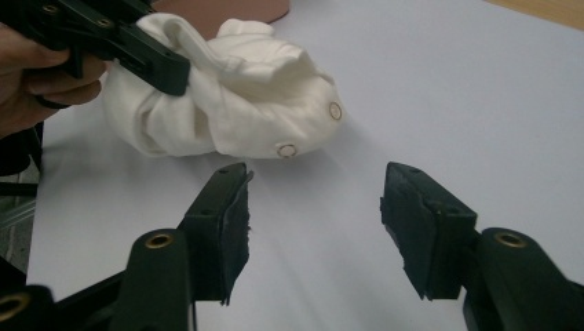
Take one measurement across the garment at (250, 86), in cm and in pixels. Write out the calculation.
Physical span ≈ 14.1 cm
Edges: (105, 83), (335, 89)
Span in the image = √((335 − 105)² + (89 − 83)²) = 230 px
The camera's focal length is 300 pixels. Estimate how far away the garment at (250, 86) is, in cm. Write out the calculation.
Distance from the camera = focal length × physical span ÷ span in the image = 300 × 14.1 ÷ 230 = 18.4 cm
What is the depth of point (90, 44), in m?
0.16
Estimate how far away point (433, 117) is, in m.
0.24
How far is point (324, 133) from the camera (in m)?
0.19
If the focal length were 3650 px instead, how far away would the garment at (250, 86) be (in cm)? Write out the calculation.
Distance from the camera = focal length × physical span ÷ span in the image = 3650 × 14.1 ÷ 230 = 223.8 cm
